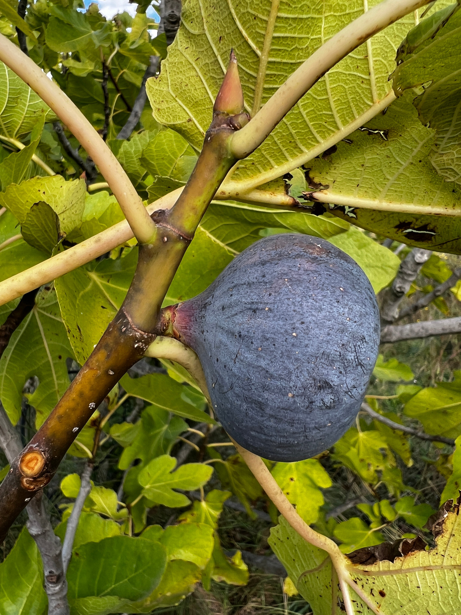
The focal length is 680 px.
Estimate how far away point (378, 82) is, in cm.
15.2
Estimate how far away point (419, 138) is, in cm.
15.5
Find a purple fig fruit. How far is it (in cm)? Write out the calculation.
Location: (285, 344)
Endpoints: (281, 460), (287, 234)
Apparent size = sqrt((287 - 281)**2 + (460 - 234)**2) = 226 px
Real size ~ 4.8 cm
Depth = focal length * real size / apparent size = 680 * 4.8 / 226 = 14.4 cm
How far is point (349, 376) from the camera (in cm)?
14.2
